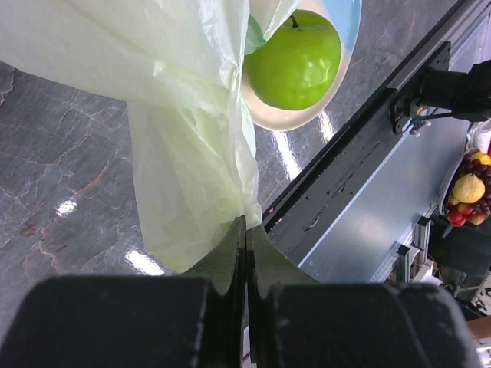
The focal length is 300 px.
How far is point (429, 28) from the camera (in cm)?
50.3
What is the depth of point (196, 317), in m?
0.032
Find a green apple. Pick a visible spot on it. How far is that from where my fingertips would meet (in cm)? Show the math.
Where the fingertips would meet: at (246, 222), depth: about 14.9 cm
Green apple: at (292, 70), depth: about 23.3 cm
Forward = object depth - fingertip depth = 23.3 - 14.9 = 8.4 cm
Right of the fingertips: about 3.5 cm
Down from the fingertips: about -10.7 cm
Straight-line distance = sqrt(forward^2 + right^2 + down^2) = sqrt(8.4^2 + 3.5^2 + (-10.7)^2) = 14.0 cm
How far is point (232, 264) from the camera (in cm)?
8.8
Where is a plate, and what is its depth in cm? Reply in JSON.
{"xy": [343, 13], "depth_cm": 33.4}
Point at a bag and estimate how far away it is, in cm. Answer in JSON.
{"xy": [186, 124], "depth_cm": 14.3}
